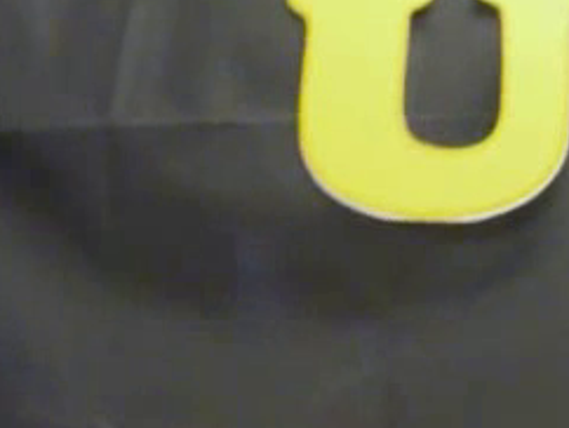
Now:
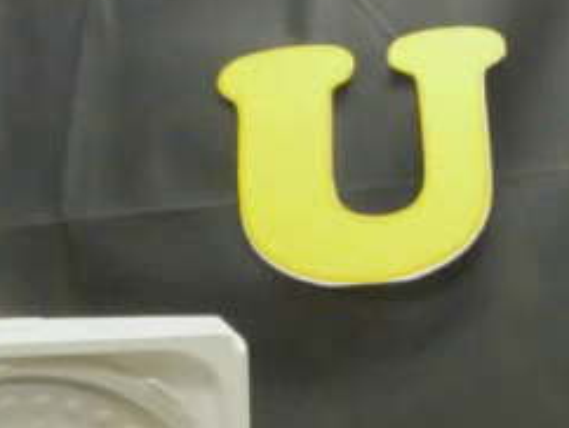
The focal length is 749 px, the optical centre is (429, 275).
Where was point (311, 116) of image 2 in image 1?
[385, 38]
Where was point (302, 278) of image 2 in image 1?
[357, 207]
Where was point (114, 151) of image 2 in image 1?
[172, 60]
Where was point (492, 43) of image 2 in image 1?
out of view
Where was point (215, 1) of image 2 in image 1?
out of view
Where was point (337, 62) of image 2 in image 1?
out of view
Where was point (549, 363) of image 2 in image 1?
out of view
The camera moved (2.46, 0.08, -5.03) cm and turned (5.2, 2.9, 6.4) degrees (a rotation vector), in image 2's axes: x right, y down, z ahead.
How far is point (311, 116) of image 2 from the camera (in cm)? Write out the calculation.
Same point in image 1: (385, 38)
Lens distortion: too large to triangulate
Depth ≈ 87.8 cm
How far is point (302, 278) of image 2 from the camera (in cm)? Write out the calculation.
Same point in image 1: (357, 207)
Lens distortion: too large to triangulate
Depth ≈ 85.3 cm
